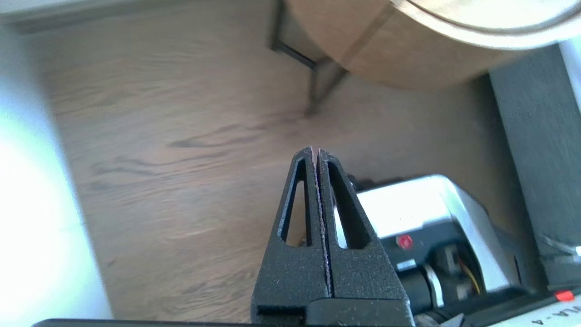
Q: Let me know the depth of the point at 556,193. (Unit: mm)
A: 712mm
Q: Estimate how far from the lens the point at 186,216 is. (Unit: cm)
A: 83.0cm
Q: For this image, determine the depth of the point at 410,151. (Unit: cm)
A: 92.6cm
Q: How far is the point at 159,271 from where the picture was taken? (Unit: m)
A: 0.811m
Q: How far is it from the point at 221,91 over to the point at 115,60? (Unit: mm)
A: 312mm
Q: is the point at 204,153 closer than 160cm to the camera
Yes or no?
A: yes
